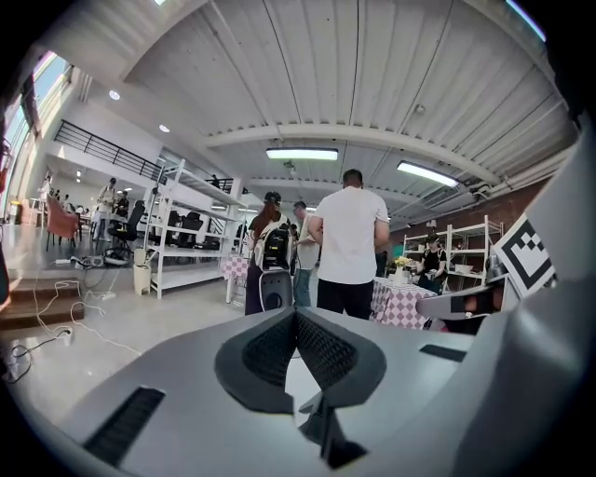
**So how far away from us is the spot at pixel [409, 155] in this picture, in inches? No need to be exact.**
73

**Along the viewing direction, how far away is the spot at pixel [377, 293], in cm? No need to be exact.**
148

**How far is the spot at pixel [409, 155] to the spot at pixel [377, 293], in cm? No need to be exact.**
241

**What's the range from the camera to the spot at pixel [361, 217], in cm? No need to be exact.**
93

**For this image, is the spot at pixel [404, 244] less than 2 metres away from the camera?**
Nope.

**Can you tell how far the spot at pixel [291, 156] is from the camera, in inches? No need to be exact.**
85

